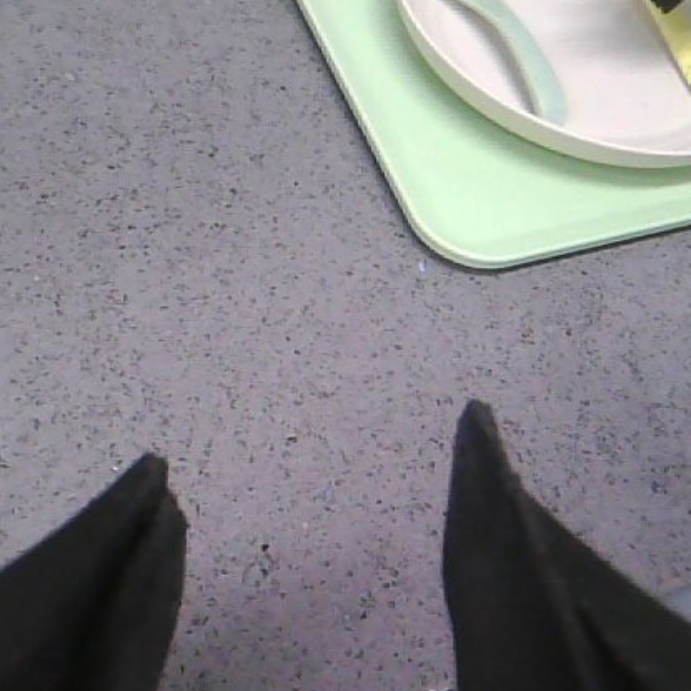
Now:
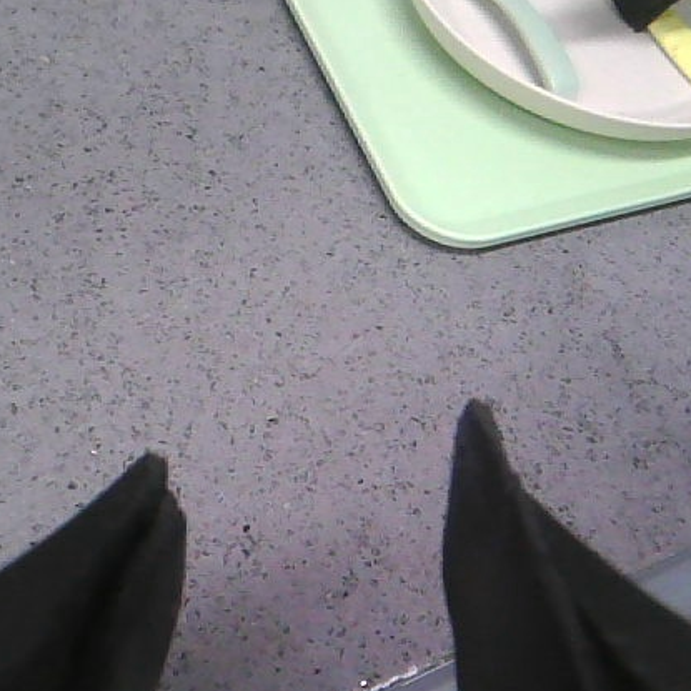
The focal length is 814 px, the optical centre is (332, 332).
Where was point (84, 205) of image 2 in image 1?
[107, 222]
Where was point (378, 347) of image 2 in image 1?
[397, 366]
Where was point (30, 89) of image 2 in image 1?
[55, 106]
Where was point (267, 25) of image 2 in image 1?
[288, 45]
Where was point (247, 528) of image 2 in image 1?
[265, 547]
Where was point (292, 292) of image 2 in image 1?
[311, 310]
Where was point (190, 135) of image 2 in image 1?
[212, 154]
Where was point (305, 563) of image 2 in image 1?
[323, 583]
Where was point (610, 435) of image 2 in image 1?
[628, 459]
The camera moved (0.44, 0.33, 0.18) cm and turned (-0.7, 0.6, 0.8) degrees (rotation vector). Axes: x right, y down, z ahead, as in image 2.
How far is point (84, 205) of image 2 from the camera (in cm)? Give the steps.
Match in image 1: (107, 222)
Lens distortion: small
With the camera's turn undone = (107, 222) rotated by (0.7, -0.6, -0.8) degrees = (96, 215)
Shift in x = 96 - 84 = 12 px
Pixels from centre = 96 - 332 = -236 px
Depth = (focal length × move right - pixels from centre × move ahead) / shift = (814 × 0.44 - (-236) × 0.18) / 12 = (358.16 - (-42.48)) / 12 = 400.64 / 12 = 33.4 cm
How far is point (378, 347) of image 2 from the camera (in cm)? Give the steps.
Match in image 1: (397, 366)
Lens distortion: small
With the camera's turn undone = (397, 366) rotated by (0.7, -0.6, -0.8) degrees = (389, 355)
Shift in x = 389 - 378 = 11 px
Pixels from centre = 389 - 332 = 57 px
Depth = (focal length × move right - pixels from centre × move ahead) / shift = (814 × 0.44 - 57 × 0.18) / 11 = (358.16 - 10.26) / 11 = 347.9 / 11 = 31.6 cm
